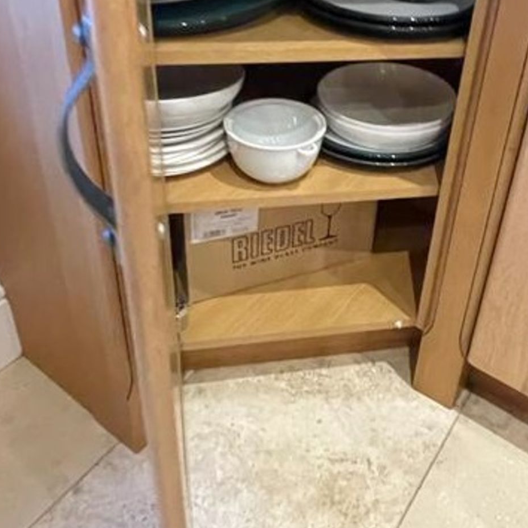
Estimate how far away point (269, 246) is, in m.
1.156
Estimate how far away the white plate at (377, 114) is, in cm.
109.2
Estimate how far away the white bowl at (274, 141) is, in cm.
95.1
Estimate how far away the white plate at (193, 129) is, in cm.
93.4
